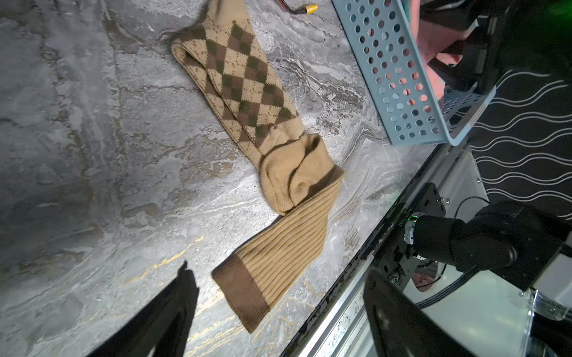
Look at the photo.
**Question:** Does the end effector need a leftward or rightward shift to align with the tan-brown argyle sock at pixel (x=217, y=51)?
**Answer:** Left, judging by the image.

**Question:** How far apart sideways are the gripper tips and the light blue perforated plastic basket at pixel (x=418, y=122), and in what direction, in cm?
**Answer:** Maybe 19.2 centimetres to the right.

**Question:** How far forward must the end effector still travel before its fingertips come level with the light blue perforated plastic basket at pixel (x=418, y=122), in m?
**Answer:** Estimated 0.216 metres.

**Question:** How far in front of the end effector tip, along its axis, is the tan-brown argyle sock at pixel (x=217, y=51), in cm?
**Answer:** 15.7 centimetres ahead.

